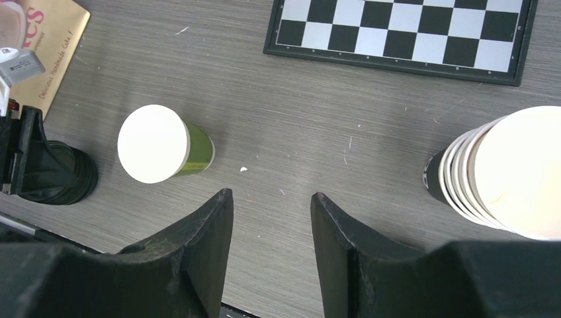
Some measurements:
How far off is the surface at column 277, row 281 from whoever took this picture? approximately 393 millimetres
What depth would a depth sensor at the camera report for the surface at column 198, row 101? approximately 434 millimetres
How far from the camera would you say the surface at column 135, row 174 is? approximately 324 millimetres
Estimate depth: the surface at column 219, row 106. approximately 427 millimetres
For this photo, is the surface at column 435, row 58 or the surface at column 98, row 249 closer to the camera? the surface at column 435, row 58
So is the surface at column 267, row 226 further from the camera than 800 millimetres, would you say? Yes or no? no
